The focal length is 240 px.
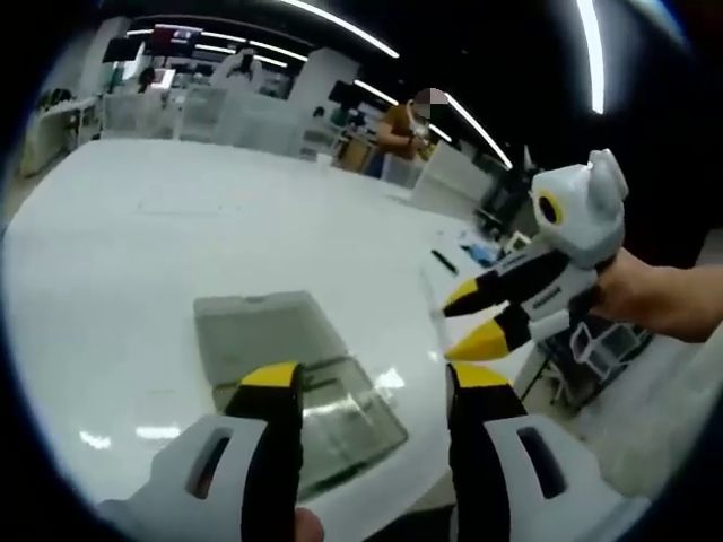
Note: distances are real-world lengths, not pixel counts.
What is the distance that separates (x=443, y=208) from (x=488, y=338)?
1.305m

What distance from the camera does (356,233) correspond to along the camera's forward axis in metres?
0.641

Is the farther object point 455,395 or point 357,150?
point 357,150

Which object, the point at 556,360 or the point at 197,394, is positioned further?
the point at 556,360

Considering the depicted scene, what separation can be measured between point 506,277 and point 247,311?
0.295 m

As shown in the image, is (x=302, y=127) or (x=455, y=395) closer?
(x=455, y=395)

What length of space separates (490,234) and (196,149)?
1934 millimetres

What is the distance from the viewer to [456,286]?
65.1 cm

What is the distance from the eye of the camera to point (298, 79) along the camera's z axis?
3177 mm

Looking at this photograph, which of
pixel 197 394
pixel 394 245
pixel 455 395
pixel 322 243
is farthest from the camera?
pixel 394 245

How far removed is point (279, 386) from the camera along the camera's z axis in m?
0.080

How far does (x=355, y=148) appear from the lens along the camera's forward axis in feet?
12.244

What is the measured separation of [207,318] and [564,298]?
1.140ft

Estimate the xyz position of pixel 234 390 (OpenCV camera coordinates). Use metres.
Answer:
(-0.127, 0.118, 0.170)

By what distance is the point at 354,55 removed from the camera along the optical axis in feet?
11.138

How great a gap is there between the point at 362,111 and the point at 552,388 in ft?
17.016

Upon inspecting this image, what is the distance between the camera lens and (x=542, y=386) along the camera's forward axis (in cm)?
165.5

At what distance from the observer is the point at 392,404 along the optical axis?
273 mm

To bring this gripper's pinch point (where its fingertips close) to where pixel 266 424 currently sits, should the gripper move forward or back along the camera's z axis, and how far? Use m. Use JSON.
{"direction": "back", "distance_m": 0.068}

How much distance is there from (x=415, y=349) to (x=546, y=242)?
27.5cm

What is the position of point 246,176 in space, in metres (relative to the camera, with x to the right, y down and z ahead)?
(-0.384, -0.260, 0.630)

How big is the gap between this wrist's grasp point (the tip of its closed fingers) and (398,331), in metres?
0.287

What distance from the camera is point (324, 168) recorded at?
1016mm

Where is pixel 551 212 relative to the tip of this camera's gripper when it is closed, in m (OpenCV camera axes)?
(0.135, -0.087, 0.014)

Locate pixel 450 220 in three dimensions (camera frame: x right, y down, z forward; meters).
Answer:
(0.458, -0.240, 1.346)

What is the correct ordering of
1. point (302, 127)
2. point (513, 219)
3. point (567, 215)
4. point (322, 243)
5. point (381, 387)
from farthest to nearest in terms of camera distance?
1. point (513, 219)
2. point (302, 127)
3. point (322, 243)
4. point (381, 387)
5. point (567, 215)

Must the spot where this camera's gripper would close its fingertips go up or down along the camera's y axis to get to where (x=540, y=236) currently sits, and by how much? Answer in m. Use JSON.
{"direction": "up", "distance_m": 0.074}
